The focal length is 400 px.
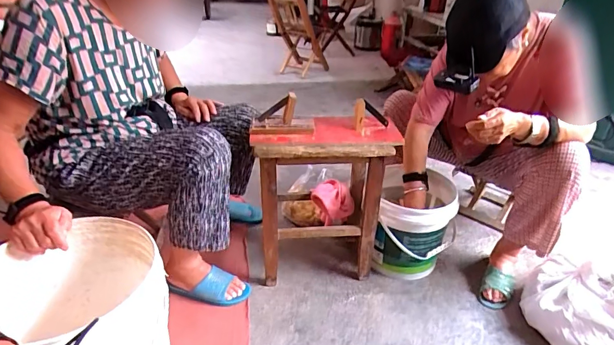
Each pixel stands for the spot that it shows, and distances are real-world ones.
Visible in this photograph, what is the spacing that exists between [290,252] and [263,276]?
0.152 m

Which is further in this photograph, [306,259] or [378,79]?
[378,79]

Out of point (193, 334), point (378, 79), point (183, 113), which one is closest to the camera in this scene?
point (193, 334)

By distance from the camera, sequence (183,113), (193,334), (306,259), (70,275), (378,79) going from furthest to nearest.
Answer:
(378,79) → (306,259) → (183,113) → (193,334) → (70,275)

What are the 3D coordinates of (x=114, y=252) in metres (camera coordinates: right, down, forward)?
(-0.388, 0.162, 0.810)

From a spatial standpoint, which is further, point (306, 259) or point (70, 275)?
point (306, 259)

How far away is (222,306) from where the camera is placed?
1052mm

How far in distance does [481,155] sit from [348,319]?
0.630 meters

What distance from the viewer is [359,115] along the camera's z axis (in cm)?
105.1

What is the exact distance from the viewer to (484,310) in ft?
3.577

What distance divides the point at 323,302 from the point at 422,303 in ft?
0.902

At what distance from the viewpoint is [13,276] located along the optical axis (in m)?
0.738

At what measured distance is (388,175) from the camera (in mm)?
1282

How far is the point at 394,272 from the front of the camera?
1.182 m

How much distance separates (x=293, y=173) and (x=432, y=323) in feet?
2.680

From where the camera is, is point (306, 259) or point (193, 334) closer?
point (193, 334)

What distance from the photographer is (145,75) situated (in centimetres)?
96.1

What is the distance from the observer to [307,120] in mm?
1000

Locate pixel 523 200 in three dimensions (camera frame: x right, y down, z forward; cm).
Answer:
(59.5, 7.8, 110.4)

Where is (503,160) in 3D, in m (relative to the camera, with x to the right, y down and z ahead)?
(0.581, -0.035, 1.187)

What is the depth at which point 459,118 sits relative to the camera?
47.92 inches

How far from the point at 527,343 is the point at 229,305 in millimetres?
761

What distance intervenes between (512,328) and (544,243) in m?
0.238
